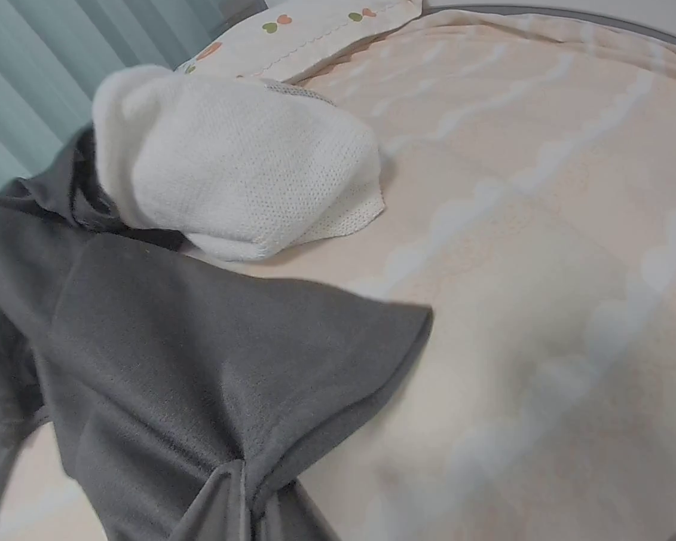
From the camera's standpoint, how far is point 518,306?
0.107 meters

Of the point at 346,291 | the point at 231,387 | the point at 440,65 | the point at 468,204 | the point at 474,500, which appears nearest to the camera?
the point at 474,500

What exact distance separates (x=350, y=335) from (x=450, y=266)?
5.3 cm

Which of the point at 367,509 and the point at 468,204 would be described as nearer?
the point at 367,509

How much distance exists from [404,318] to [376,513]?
0.200ft

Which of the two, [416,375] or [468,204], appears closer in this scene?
[416,375]

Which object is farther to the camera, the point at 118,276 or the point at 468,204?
the point at 468,204

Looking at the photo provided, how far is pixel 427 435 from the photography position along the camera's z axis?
87 mm

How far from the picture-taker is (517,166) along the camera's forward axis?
0.517ft

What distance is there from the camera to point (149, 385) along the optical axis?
8.4 cm

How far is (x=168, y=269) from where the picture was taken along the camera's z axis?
123mm

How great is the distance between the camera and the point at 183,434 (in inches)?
3.13

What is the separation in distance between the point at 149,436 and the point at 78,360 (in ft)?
0.134

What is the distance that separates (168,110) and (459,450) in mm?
175

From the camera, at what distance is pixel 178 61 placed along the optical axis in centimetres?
100.3

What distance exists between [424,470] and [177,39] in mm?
1440

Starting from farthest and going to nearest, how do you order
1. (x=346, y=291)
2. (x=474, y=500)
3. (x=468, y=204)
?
1. (x=468, y=204)
2. (x=346, y=291)
3. (x=474, y=500)

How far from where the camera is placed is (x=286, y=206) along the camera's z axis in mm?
141

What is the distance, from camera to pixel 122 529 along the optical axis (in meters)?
0.067

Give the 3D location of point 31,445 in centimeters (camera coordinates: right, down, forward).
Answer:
(-19.0, 11.3, 11.4)

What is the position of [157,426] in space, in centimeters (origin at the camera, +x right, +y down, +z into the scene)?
(-5.6, 5.1, 8.0)

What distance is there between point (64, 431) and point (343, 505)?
123mm

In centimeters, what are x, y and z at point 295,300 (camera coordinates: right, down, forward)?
(-1.6, 1.1, 11.6)
